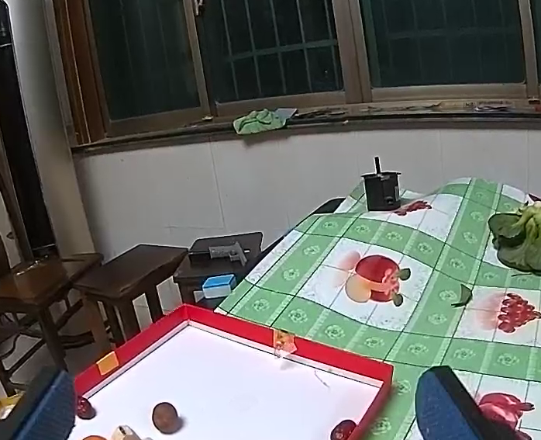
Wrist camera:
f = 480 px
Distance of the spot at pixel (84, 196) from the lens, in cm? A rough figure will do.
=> 223 cm
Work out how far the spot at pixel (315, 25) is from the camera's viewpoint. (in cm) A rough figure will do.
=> 172 cm
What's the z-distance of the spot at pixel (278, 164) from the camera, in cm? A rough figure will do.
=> 172 cm
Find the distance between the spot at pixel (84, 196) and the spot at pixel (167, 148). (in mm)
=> 604 mm
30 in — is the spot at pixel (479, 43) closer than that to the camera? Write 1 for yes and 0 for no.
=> 0
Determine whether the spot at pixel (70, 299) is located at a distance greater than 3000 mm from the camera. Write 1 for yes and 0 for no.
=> 0
